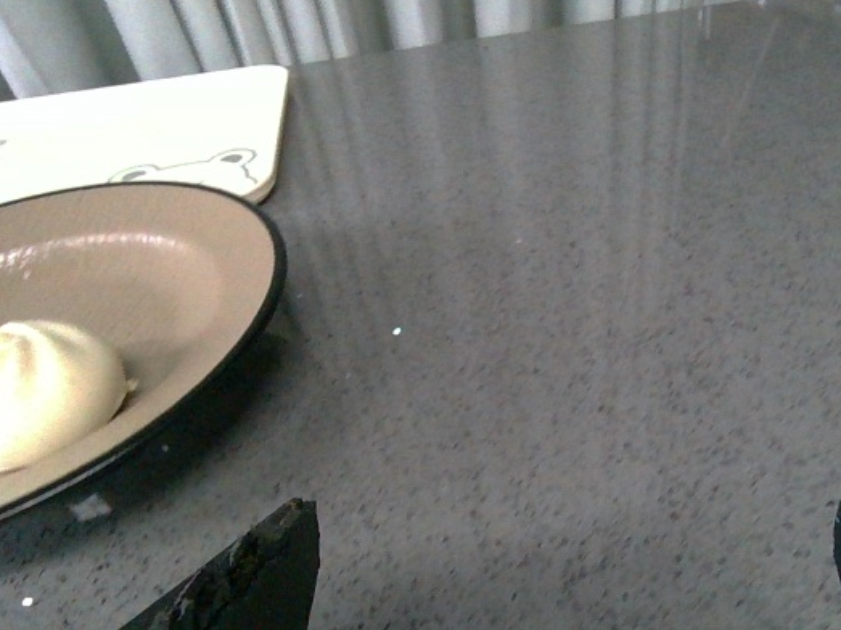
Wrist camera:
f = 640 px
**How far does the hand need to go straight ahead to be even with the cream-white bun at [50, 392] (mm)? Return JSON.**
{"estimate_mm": 97}

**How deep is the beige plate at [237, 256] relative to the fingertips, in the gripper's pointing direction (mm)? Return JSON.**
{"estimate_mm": 186}

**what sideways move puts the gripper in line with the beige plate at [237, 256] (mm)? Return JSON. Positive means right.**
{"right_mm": -125}

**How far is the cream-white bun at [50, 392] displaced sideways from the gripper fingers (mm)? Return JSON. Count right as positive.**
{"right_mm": -155}

